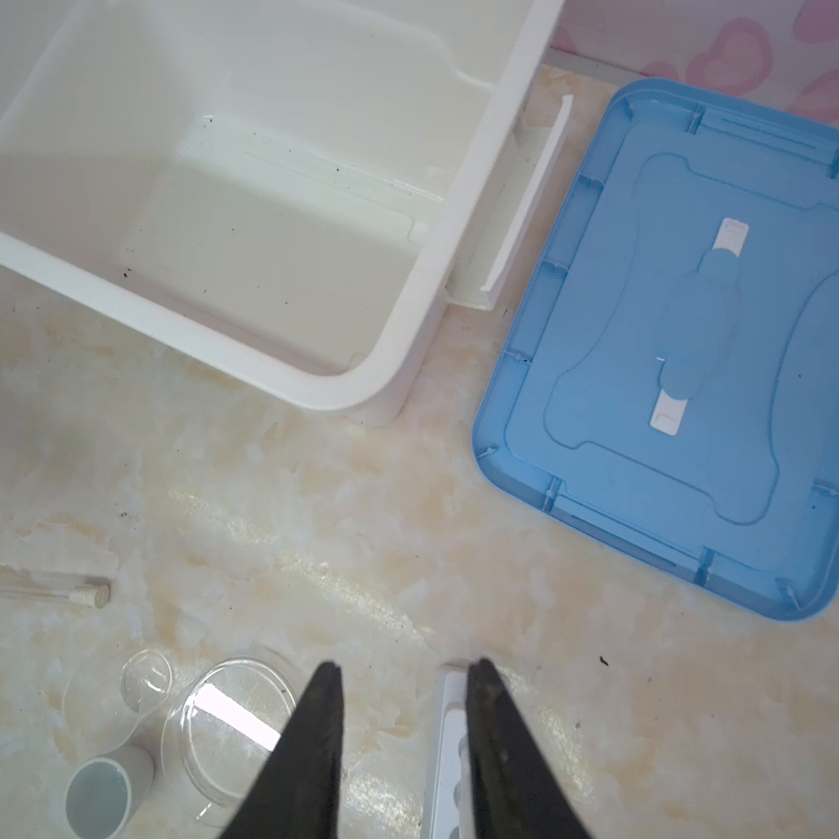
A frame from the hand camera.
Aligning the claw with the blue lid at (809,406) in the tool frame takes 0.28 meters to the right and 0.05 meters down.
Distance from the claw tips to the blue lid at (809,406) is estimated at 0.37 meters.
